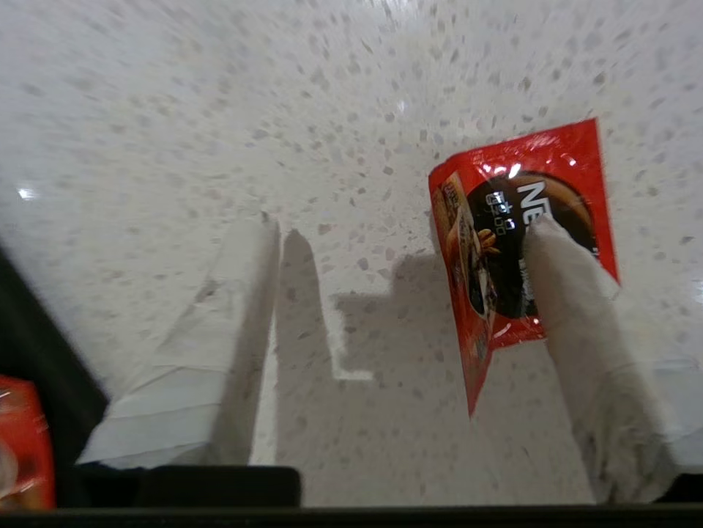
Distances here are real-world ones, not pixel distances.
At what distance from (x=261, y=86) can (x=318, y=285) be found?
0.064m

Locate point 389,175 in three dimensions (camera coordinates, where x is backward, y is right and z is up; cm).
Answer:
(-14.5, 1.1, 2.7)

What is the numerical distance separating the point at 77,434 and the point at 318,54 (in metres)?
0.157

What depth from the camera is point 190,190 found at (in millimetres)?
152

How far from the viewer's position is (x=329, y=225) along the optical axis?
0.495 feet

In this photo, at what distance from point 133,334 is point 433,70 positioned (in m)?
0.131

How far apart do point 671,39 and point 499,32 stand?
0.152 ft

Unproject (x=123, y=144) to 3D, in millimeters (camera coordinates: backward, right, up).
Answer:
(-150, -71, 37)

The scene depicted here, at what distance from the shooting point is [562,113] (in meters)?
0.134

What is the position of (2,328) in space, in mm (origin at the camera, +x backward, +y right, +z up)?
(-163, -118, -22)

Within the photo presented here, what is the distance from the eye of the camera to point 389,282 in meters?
0.154

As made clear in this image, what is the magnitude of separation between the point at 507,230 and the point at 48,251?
5.80 inches

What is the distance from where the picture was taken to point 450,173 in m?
0.132

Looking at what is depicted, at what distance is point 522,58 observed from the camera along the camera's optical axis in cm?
13.1

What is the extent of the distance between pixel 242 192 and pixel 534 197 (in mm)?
87

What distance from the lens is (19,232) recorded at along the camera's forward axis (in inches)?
6.28

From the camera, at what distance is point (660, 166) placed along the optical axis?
0.134 meters

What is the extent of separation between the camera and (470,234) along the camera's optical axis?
13.2 centimetres
